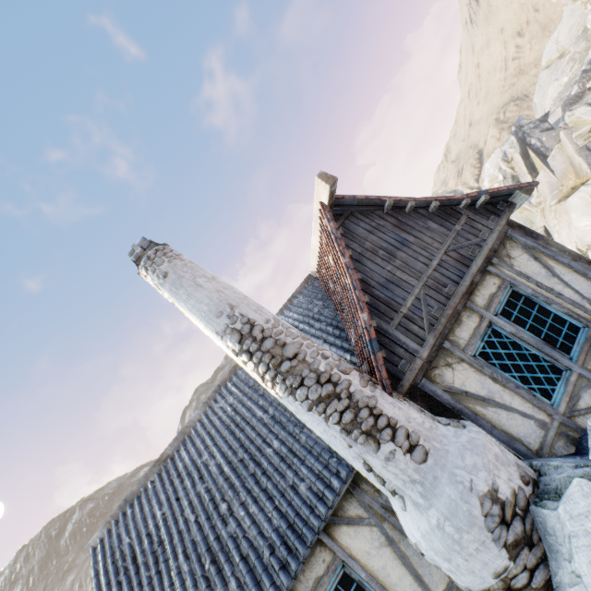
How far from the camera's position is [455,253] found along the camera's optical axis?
525cm

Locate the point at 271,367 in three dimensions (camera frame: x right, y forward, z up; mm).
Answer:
(-348, 4203, -1018)

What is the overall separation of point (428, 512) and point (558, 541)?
1170 millimetres

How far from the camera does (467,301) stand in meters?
5.04

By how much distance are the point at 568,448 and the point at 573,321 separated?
202 cm

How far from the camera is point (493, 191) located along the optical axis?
5.34 m

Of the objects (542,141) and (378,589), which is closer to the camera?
(378,589)

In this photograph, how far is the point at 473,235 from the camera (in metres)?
5.39

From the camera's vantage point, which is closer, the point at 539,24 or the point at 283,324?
the point at 283,324

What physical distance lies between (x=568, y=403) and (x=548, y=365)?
0.57m

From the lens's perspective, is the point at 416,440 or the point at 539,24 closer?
the point at 416,440

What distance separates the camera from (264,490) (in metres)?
4.88

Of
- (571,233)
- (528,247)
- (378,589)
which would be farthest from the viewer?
(571,233)

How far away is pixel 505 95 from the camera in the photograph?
43.5m

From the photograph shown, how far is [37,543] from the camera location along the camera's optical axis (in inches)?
2963

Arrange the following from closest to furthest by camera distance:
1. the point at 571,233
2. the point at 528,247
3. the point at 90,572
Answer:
the point at 528,247
the point at 571,233
the point at 90,572

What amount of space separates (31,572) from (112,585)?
10575cm

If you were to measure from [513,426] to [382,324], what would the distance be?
7.69 ft

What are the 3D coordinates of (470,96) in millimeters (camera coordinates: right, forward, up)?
(34939, 59000, 39733)

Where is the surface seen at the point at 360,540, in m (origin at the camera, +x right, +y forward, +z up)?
(0.96, 4.35, -3.61)

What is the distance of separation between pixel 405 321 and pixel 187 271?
144 inches

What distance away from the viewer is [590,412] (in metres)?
4.36

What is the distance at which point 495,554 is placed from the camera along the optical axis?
309 cm
